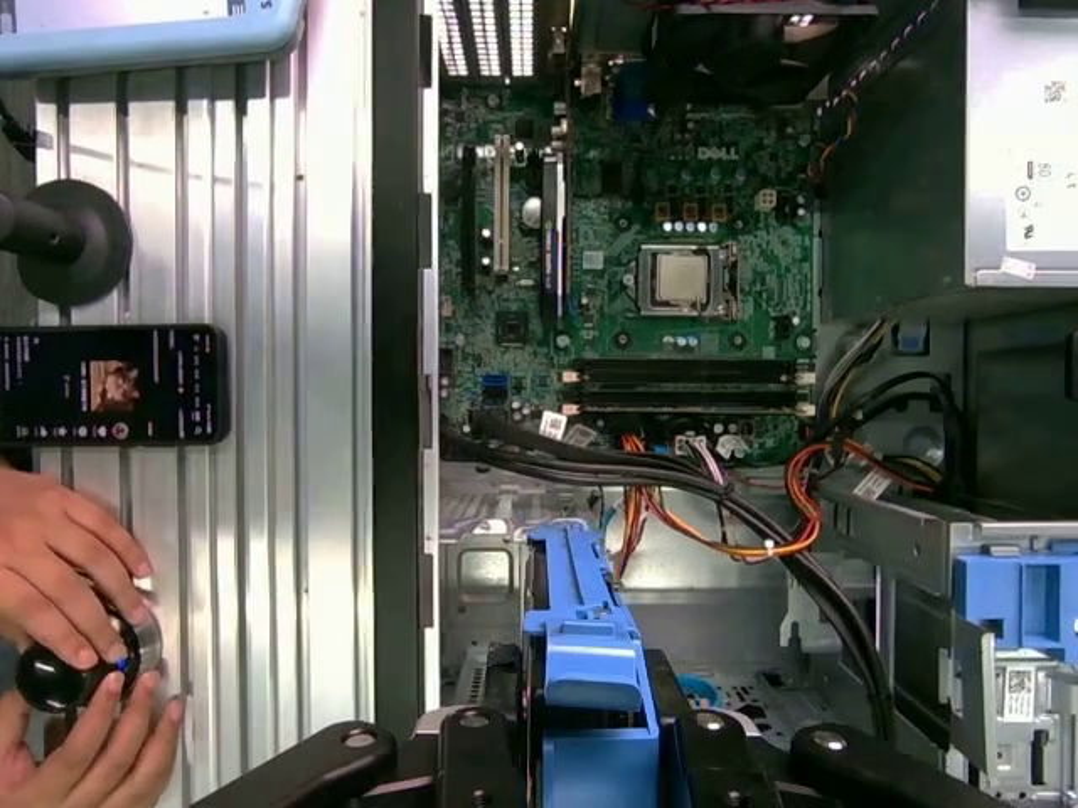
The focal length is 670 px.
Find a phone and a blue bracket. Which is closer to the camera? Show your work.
Phone: pixel (85, 386), depth ≈ 43.3 cm
Blue bracket: pixel (1019, 596), depth ≈ 28.1 cm
Depths: 28.1 < 43.3
Closer to the camera: blue bracket
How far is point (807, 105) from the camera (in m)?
0.426
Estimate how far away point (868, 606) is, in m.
0.363
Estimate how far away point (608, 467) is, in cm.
36.2
